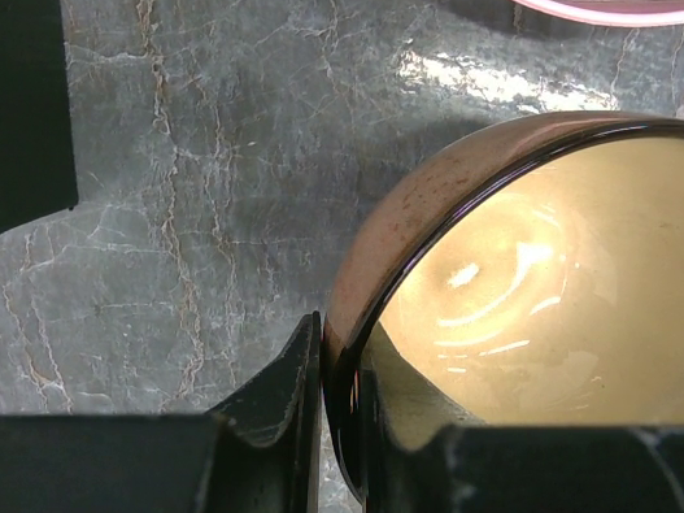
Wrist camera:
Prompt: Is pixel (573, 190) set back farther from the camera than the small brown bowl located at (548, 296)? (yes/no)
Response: No.

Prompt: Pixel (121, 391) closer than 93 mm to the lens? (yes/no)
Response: No.

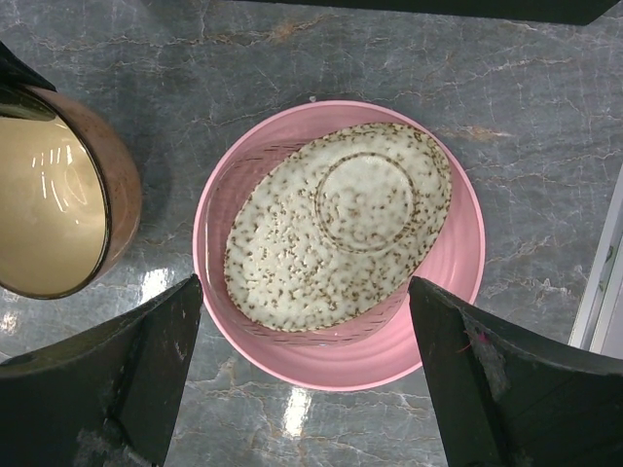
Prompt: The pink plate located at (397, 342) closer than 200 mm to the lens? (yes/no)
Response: No.

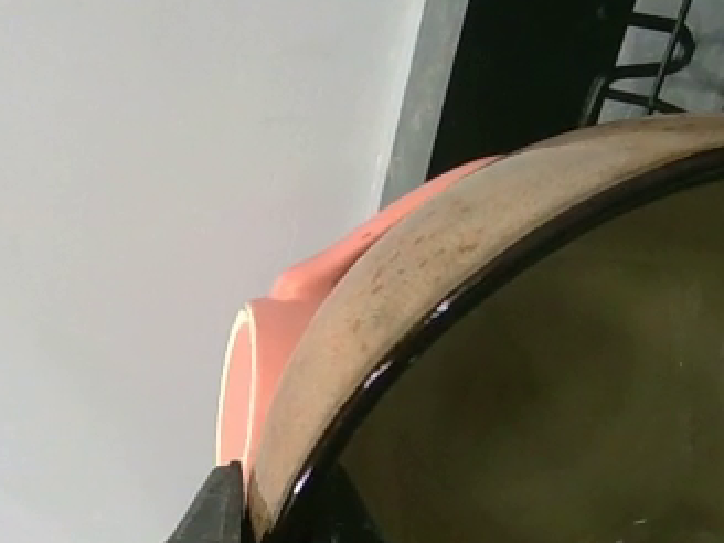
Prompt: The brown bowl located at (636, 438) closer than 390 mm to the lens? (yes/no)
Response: Yes.

